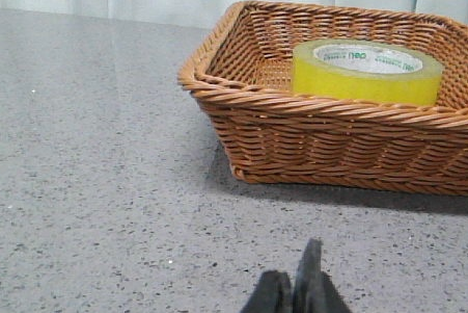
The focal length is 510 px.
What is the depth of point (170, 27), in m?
0.710
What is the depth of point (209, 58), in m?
0.327
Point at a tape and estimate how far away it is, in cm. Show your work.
Position in the image: (341, 69)
Edge pixels: (293, 64), (440, 77)
Size in pixels = √((440 - 293)² + (77 - 64)²) = 148 px
Actual size ≈ 10.3 cm
Depth = focal length × actual size / size in pixels = 510 × 10.3 / 148 = 35.5 cm
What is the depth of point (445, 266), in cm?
26.1
